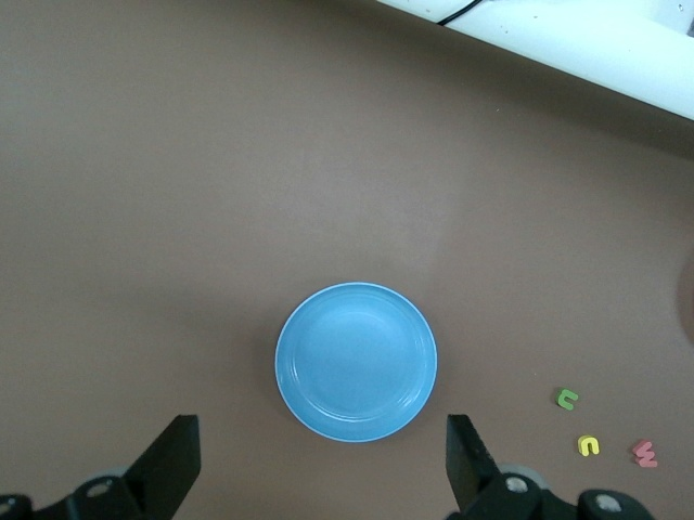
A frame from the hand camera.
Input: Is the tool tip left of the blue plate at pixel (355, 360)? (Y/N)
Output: Y
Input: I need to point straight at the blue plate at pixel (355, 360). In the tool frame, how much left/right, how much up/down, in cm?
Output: 2 cm right, then 9 cm down
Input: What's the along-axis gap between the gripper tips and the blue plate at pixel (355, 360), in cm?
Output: 36 cm
